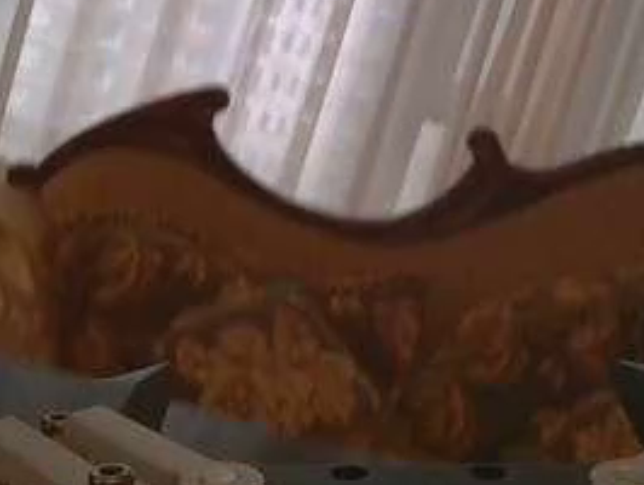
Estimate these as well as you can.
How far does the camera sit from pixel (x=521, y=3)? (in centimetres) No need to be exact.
The depth of pixel (x=521, y=3) is 248 cm.
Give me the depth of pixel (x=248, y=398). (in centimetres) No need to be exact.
Seen from the camera, pixel (x=248, y=398) lies at a depth of 151 cm.
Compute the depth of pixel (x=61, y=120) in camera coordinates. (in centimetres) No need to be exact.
The camera sees pixel (x=61, y=120) at a depth of 247 cm.
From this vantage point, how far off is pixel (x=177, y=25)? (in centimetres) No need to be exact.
The distance from the camera to pixel (x=177, y=25) is 243 cm.
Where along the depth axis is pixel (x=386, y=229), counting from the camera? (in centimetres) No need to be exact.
From the viewpoint of this photo, pixel (x=386, y=229) is 197 cm away.
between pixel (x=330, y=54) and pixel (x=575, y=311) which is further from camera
Of pixel (x=330, y=54) and pixel (x=575, y=311), the more remote from the camera is pixel (x=330, y=54).
